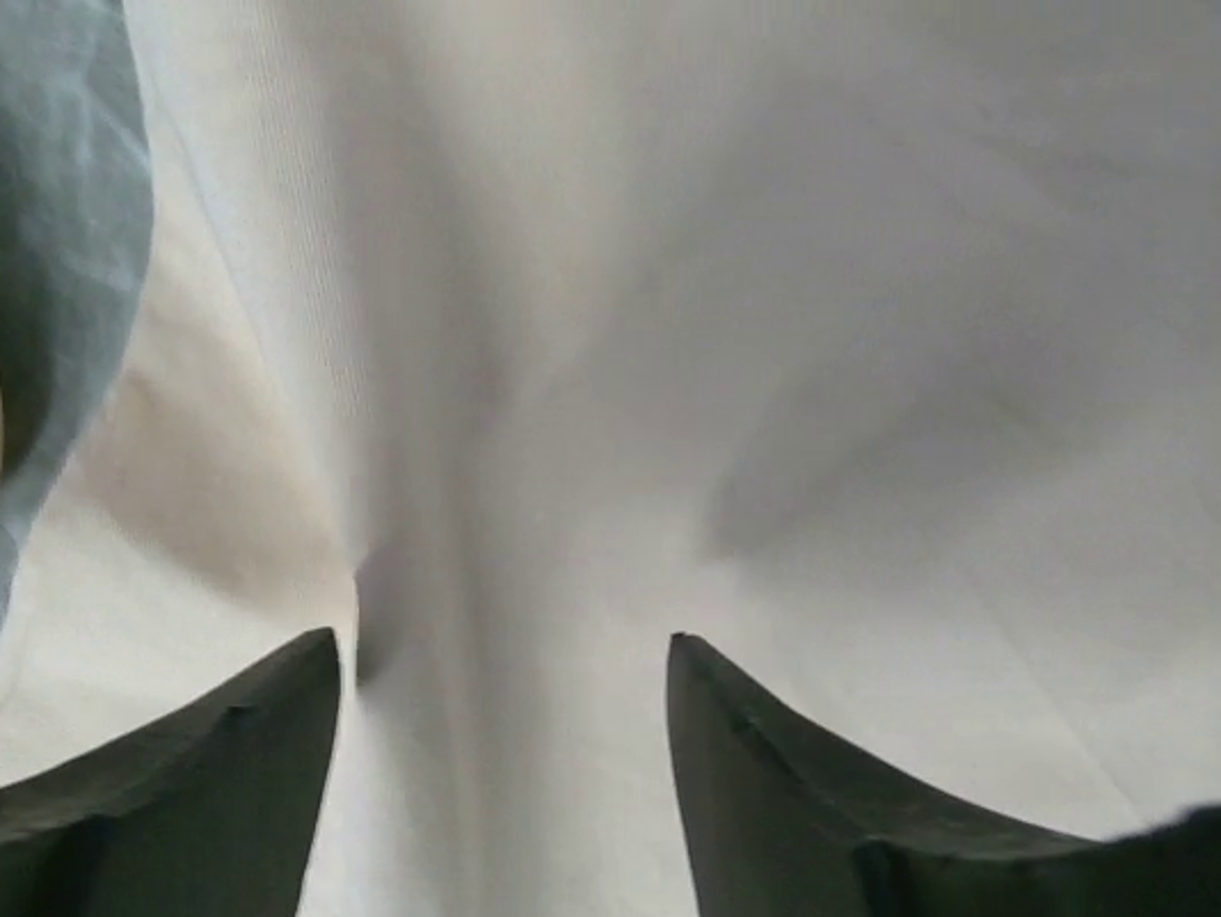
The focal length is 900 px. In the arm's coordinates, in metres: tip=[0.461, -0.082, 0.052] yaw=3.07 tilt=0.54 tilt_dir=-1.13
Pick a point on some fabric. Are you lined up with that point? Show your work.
Fabric: at (577, 330)
Going straight down, the gripper lands at: (552, 577)
Offset right in the image ≈ 0.004 m
Offset up in the image ≈ 0.048 m
Image right, in the arm's axes = (cos(yaw), sin(yaw)) = (cos(3.07), sin(3.07)) = (-0.997, 0.072)
Image up, in the arm's axes = (-sin(yaw), cos(yaw)) = (-0.072, -0.997)
Move = offset right × image right + offset up × image up = 0.004 × (-0.997, 0.072) + 0.048 × (-0.072, -0.997) = (-0.007, -0.048) m
Target = tip + move = (0.461, -0.082) + (-0.007, -0.048) = (0.454, -0.130) m
Length of the move = √((-0.007)² + (-0.048)²) = 0.049 m
Lined up (within 0.02 m)? 0.049 ≥ 0.02, so no
